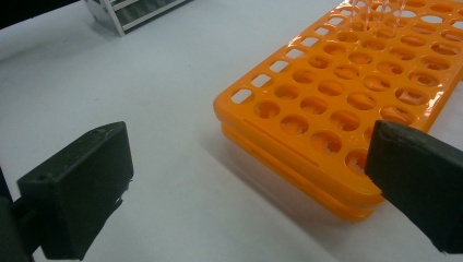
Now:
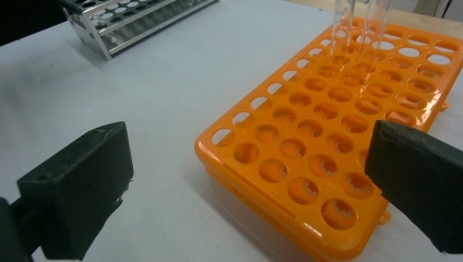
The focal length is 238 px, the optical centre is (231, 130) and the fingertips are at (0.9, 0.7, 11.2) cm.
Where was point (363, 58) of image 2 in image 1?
[383, 25]
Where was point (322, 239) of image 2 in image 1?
[346, 184]
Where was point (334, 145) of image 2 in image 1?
[356, 103]
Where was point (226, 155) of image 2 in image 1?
[246, 112]
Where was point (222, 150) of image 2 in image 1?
[242, 107]
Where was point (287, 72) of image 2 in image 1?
[306, 39]
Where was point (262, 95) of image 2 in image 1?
[281, 59]
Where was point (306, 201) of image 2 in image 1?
[328, 152]
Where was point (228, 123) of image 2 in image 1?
[248, 84]
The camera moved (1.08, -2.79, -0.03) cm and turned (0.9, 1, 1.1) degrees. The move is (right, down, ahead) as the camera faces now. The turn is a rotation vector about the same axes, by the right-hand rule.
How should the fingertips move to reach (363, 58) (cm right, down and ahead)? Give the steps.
Match in image 1: (383, 25)
Lens distortion: small
With the camera's turn undone = (383, 25) rotated by (-0.9, -1, -1.1) degrees = (374, 28)
Shift in y = 28 - 58 = -30 px
Pixels from centre = 28 - 130 = -102 px
Depth = (focal length * move down - pixels from centre * move ahead) / shift = (238 * (-2.79) - (-102) * (-0.03)) / (-30) = (-664.02 - 3.06) / (-30) = -667.08 / (-30) = 22.2 cm
Right of the camera ≈ 12.5 cm
Down from the camera ≈ -6.8 cm
From the fingertips = (right, down, depth) - fingertips = (12.5, -6.8, 22.2) - (0.9, 0.7, 11.2) = (11.6, -7.5, 11.0) cm
Would the fingertips close on that exact spot? no
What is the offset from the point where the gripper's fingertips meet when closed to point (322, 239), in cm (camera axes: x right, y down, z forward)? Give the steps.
Match in image 1: (346, 184)
Lens distortion: small
With the camera's turn undone = (346, 184) rotated by (-0.9, -1, -1.1) degrees = (342, 185)
Shift in y = 185 - 239 = -54 px
Pixels from centre = 185 - 130 = 55 px
Depth = (focal length * move down - pixels from centre * move ahead) / shift = (238 * (-2.79) - 55 * (-0.03)) / (-54) = (-664.02 - (-1.65)) / (-54) = -662.37 / (-54) = 12.3 cm
Right of the camera = (x - centre x) * depth / focal length = (322 - 231) * 12.3 / 238 = 4.7 cm
Down from the camera = (y - centre y) * depth / focal length = (239 - 130) * 12.3 / 238 = 5.6 cm
From the fingertips = (right, down, depth) - fingertips = (4.7, 5.6, 12.3) - (0.9, 0.7, 11.2) = (3.8, 4.9, 1.1) cm
Would the fingertips close on that exact spot? no
